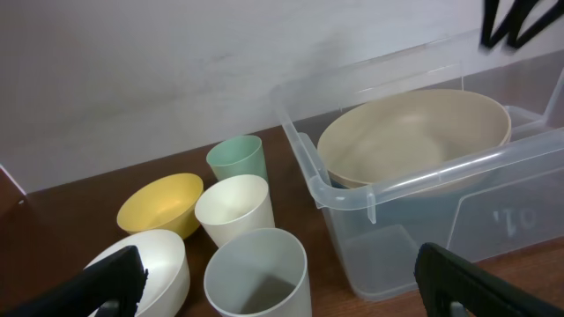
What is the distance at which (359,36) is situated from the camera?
0.558 metres

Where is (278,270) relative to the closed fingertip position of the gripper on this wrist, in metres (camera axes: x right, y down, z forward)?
(-0.003, 0.064, 0.154)

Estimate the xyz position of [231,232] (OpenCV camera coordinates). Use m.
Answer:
(-0.047, 0.066, 0.258)

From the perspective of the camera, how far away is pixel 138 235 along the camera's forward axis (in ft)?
1.078

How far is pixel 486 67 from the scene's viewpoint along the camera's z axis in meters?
0.418

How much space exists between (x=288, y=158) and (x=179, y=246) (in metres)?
0.241

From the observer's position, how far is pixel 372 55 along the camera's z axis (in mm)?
577

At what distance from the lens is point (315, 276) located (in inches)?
11.25

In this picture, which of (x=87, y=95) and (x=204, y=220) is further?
(x=87, y=95)

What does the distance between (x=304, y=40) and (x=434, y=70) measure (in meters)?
0.246

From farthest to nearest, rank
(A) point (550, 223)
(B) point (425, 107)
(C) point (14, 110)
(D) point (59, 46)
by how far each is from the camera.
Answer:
1. (C) point (14, 110)
2. (D) point (59, 46)
3. (B) point (425, 107)
4. (A) point (550, 223)

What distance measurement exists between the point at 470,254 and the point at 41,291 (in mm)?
487

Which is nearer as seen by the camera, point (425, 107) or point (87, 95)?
point (425, 107)

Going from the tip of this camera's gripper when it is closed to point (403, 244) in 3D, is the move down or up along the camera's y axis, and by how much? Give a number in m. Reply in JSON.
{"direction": "down", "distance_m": 0.029}

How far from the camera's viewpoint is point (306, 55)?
22.16 inches

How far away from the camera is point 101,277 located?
0.242 feet

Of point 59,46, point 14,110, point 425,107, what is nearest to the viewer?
point 425,107

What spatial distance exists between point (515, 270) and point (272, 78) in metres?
0.477

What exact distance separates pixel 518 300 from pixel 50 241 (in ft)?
1.918

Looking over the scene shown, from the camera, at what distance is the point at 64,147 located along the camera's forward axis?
1.960 ft

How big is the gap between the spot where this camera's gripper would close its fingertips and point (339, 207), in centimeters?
8.8

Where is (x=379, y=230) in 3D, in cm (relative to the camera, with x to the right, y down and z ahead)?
(6.6, 4.9, 19.6)

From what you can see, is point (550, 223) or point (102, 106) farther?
point (102, 106)

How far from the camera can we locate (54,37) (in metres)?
0.509

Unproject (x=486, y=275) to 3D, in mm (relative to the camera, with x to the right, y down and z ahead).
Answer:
(50, 29, 70)

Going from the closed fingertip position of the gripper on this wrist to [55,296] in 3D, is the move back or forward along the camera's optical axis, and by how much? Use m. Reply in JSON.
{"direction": "back", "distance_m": 0.033}

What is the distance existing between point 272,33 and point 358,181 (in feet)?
1.232
